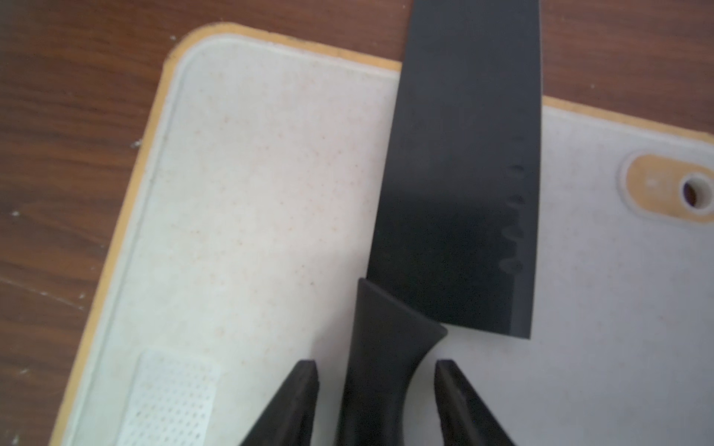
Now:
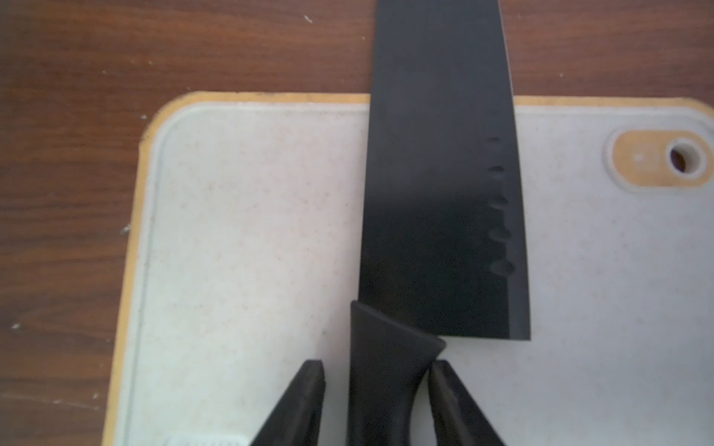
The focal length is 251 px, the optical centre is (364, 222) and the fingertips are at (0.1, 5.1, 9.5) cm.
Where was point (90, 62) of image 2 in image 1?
out of view
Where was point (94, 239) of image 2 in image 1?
[105, 146]
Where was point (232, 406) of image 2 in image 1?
[211, 334]
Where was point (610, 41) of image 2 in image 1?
[649, 63]
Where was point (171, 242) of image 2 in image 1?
[178, 164]
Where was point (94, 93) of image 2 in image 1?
[127, 3]
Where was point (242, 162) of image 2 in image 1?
[262, 103]
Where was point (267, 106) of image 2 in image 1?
[296, 52]
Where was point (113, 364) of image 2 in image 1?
[103, 269]
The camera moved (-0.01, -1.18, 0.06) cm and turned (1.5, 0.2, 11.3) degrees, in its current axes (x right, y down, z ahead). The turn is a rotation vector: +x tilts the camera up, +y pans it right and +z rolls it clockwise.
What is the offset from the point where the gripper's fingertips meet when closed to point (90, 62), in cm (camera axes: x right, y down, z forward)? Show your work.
In image 1: out of view, so can't triangulate
Depth ≈ 12.1 cm
Right of the camera ≈ -13.3 cm
Down from the camera ≈ -7.2 cm
Offset = (right, down, depth) − fingertips = (-13.3, -7.2, 12.1) − (0.1, 5.1, 9.5) = (-13.4, -12.3, 2.6) cm
Is that point where the fingertips would close? no
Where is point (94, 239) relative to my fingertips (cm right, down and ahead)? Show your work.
In image 1: (105, 146)
Lens distortion: small, but non-square pixels can throw off triangulation
Depth ≈ 10.7 cm
Right of the camera ≈ -11.6 cm
Down from the camera ≈ 0.6 cm
Offset = (right, down, depth) − fingertips = (-11.6, 0.6, 10.7) − (0.1, 5.1, 9.5) = (-11.7, -4.5, 1.2) cm
Is that point where the fingertips would close? no
